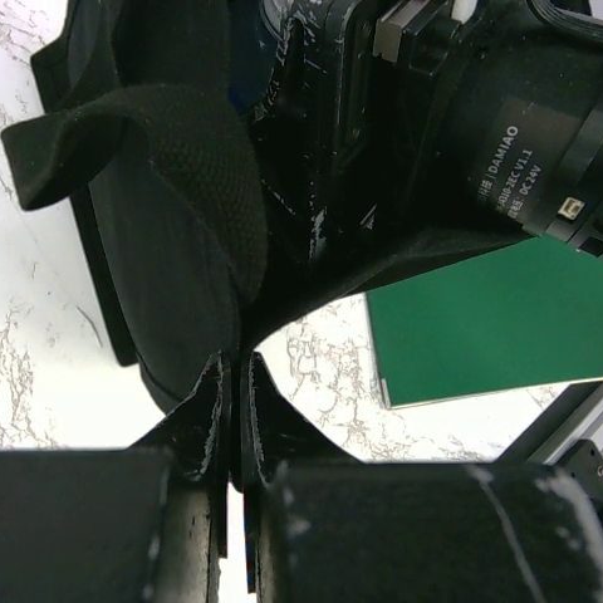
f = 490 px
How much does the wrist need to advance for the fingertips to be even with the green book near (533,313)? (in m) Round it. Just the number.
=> 0.21
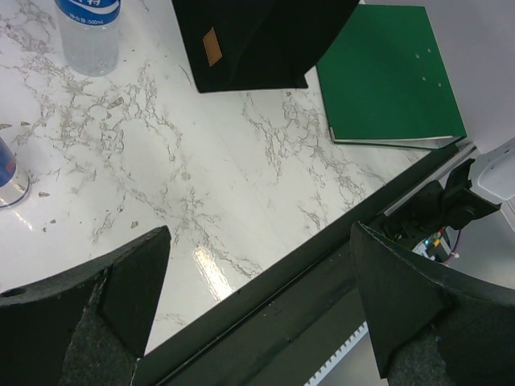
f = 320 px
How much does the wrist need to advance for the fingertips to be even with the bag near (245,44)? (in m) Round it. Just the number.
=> 0.31
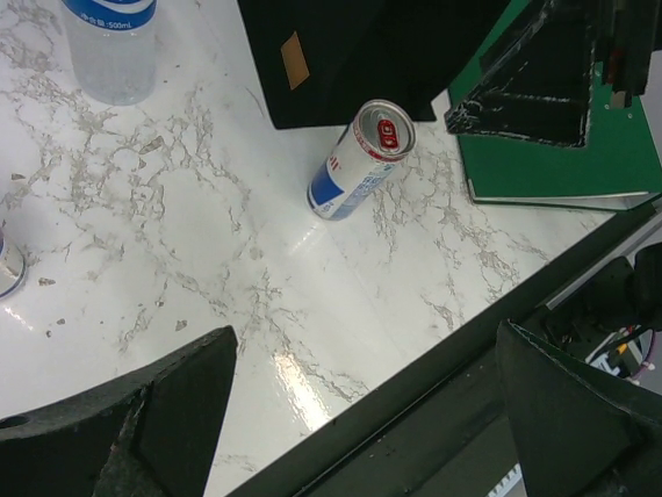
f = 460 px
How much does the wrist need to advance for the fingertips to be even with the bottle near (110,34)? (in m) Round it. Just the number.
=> 0.27
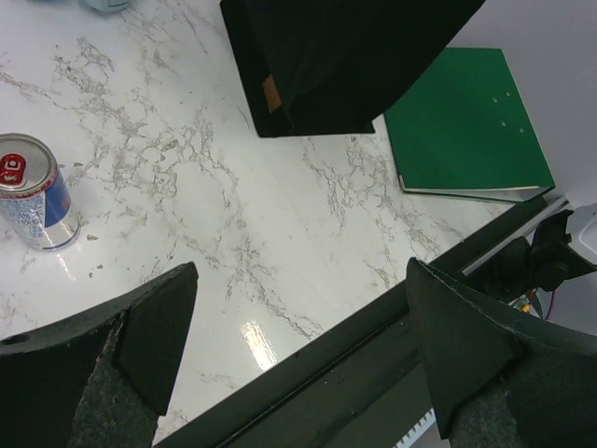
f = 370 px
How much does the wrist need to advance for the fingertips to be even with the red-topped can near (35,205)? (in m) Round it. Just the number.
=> 0.11
